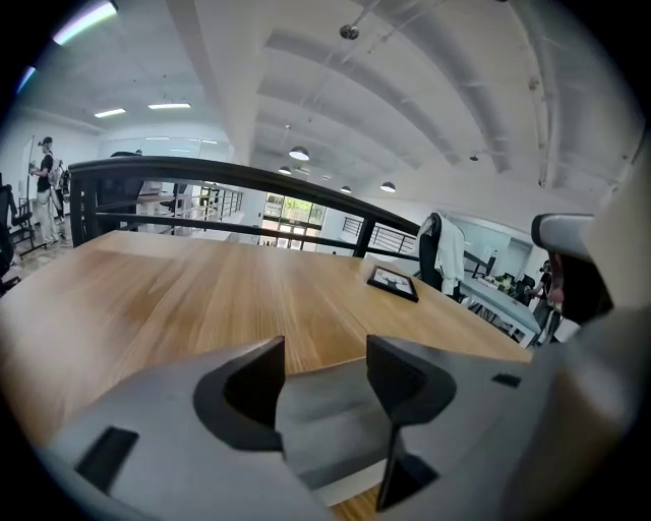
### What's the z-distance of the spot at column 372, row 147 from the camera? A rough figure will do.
~4.0 m

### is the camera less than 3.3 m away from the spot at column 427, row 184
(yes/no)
no

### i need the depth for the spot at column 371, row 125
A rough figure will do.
~3.1 m

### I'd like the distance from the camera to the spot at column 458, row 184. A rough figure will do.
~3.4 m

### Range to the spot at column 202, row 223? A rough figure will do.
~0.5 m

